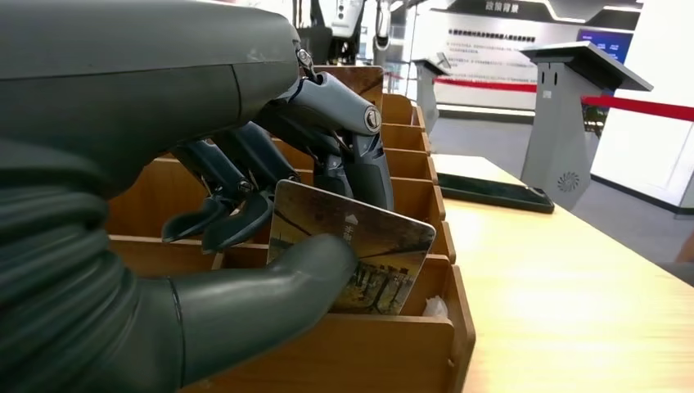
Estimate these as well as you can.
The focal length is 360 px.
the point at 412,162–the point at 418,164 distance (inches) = 0.2
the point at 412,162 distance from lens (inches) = 8.7
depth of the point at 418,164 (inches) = 8.7
